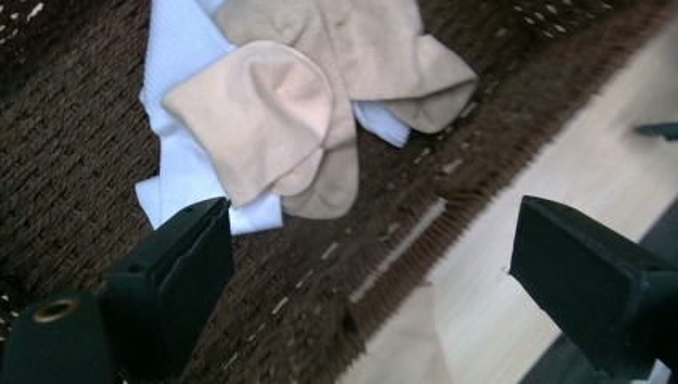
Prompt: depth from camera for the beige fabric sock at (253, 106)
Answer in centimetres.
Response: 20.0 centimetres

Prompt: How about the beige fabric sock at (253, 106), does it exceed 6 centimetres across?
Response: yes

